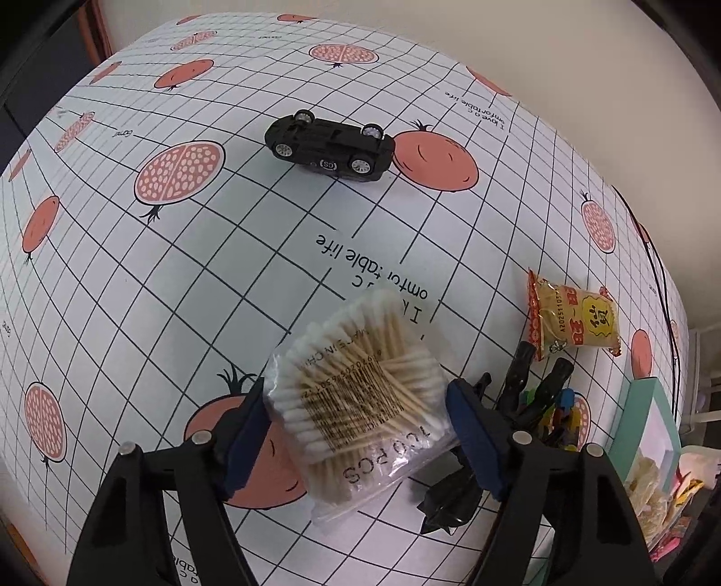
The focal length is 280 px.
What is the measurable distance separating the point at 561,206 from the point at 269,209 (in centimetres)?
27.2

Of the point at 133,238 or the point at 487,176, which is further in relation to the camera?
the point at 487,176

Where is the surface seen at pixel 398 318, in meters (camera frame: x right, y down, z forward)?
(0.017, 0.002, 0.118)

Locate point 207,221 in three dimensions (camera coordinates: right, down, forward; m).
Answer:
(-0.098, -0.060, 0.154)

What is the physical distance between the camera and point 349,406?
0.107m

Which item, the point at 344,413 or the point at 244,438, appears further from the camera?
the point at 344,413

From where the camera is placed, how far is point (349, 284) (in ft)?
0.521

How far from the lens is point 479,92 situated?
239 millimetres

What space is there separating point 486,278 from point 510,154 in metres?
0.155

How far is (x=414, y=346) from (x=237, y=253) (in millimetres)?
115

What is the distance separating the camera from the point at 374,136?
0.155m

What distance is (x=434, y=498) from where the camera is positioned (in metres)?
0.113

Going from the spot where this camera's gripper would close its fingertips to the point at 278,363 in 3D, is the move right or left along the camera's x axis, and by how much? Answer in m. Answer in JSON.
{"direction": "left", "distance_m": 0.032}

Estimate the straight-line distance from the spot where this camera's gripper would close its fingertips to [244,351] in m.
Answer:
0.065

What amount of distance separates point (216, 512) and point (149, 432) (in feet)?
0.400

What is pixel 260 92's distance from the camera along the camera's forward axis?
0.188 m

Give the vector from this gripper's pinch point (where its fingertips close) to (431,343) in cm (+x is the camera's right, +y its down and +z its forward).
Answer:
(4.3, -1.7, 2.8)

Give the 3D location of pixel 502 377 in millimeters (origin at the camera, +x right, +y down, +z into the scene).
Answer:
(94, 42, 161)

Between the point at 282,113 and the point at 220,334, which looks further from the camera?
the point at 282,113

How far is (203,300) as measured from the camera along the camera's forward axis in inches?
5.65

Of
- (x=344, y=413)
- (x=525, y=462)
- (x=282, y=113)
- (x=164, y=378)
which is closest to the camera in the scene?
(x=525, y=462)

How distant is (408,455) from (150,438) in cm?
14.8

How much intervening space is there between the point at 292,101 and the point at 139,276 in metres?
0.193

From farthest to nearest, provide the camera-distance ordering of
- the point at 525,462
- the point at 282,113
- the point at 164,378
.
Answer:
the point at 282,113 → the point at 164,378 → the point at 525,462

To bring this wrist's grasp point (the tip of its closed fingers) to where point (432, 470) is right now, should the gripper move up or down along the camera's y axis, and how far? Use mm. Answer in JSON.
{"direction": "down", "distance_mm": 58}

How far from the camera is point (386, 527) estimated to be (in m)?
0.130

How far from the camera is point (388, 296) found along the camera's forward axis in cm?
11.9
